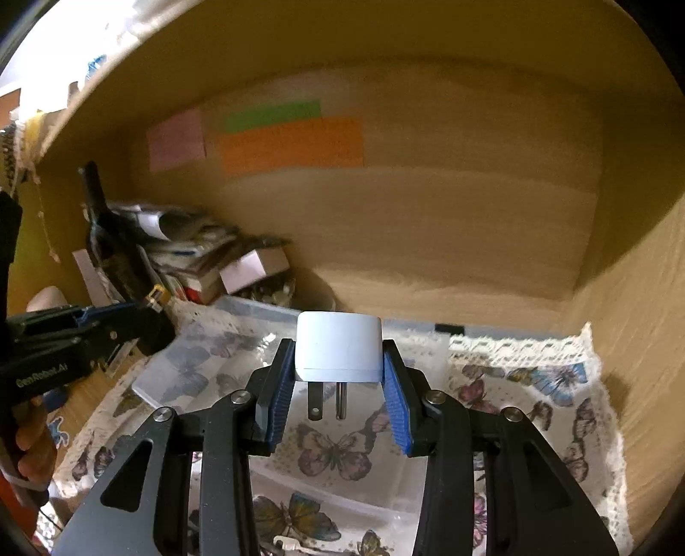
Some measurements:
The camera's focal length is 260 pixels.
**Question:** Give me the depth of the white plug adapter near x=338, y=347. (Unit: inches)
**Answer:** About 4.1in.

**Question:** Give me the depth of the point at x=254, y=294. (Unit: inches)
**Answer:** About 13.3in.

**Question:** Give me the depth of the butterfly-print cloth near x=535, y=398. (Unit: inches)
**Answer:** About 8.2in.

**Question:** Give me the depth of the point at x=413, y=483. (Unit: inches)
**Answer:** About 6.6in.

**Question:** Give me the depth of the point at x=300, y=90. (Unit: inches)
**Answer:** About 9.9in.

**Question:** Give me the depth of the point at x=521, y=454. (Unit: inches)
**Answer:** About 1.8in.

